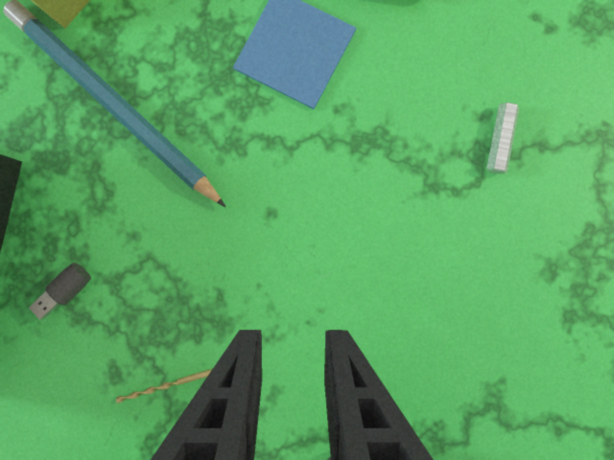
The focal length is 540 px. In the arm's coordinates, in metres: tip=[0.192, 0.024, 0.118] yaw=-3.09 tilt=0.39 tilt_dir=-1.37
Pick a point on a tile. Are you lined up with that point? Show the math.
Tile: pixel (295, 50)
Going straight down, the gripper lands at: (311, 306)
Gap right in the picture: about -0.008 m
Gap up in the picture: about 0.127 m
Picture right, in the arm's axes = (cos(yaw), sin(yaw)) = (cos(-3.09), sin(-3.09)) = (-0.999, -0.052)
Picture up, in the arm's axes = (-sin(yaw), cos(yaw)) = (0.052, -0.999)
Move = gap right * picture right + gap up * picture up = -0.008 * (-0.999, -0.052) + 0.127 * (0.052, -0.999) = (0.015, -0.126) m
New position = tip + move = (0.192, 0.024) + (0.015, -0.126) = (0.207, -0.102) m
Distance to move = sqrt(0.015^2 + (-0.126)^2) = 0.127 m
Lined up (within 0.02 m)? 0.127 >= 0.02, so no
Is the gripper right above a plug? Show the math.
Plug: pixel (60, 290)
Going straight down, the gripper lands at: (311, 306)
Gap right in the picture: about -0.119 m
Gap up in the picture: about 0.007 m
Picture right, in the arm's axes = (cos(yaw), sin(yaw)) = (cos(-3.09), sin(-3.09)) = (-0.999, -0.052)
Picture up, in the arm's axes = (-sin(yaw), cos(yaw)) = (0.052, -0.999)
Move = gap right * picture right + gap up * picture up = -0.119 * (-0.999, -0.052) + 0.007 * (0.052, -0.999) = (0.119, -0.001) m
New position = tip + move = (0.192, 0.024) + (0.119, -0.001) = (0.311, 0.023) m
Distance to move = sqrt(0.119^2 + (-0.001)^2) = 0.119 m
Lined up (within 0.02 m)? 0.119 >= 0.02, so no
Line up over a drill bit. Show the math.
Drill bit: pixel (165, 385)
Going straight down, the gripper lands at: (311, 306)
Gap right in the picture: about -0.070 m
Gap up in the picture: about -0.038 m
Picture right, in the arm's axes = (cos(yaw), sin(yaw)) = (cos(-3.09), sin(-3.09)) = (-0.999, -0.052)
Picture up, in the arm's axes = (-sin(yaw), cos(yaw)) = (0.052, -0.999)
Move = gap right * picture right + gap up * picture up = -0.070 * (-0.999, -0.052) + (-0.038) * (0.052, -0.999) = (0.068, 0.042) m
New position = tip + move = (0.192, 0.024) + (0.068, 0.042) = (0.260, 0.066) m
Distance to move = sqrt(0.068^2 + 0.042^2) = 0.080 m
Lined up before moving (within 0.02 m)? 0.080 >= 0.02, so no
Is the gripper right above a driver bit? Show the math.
Driver bit: pixel (503, 138)
Going straight down, the gripper lands at: (311, 306)
Gap right in the picture: about 0.090 m
Gap up in the picture: about 0.080 m
Picture right, in the arm's axes = (cos(yaw), sin(yaw)) = (cos(-3.09), sin(-3.09)) = (-0.999, -0.052)
Picture up, in the arm's axes = (-sin(yaw), cos(yaw)) = (0.052, -0.999)
Move = gap right * picture right + gap up * picture up = 0.090 * (-0.999, -0.052) + 0.080 * (0.052, -0.999) = (-0.086, -0.085) m
New position = tip + move = (0.192, 0.024) + (-0.086, -0.085) = (0.106, -0.061) m
Distance to move = sqrt((-0.086)^2 + (-0.085)^2) = 0.121 m
Lined up (within 0.02 m)? 0.121 >= 0.02, so no
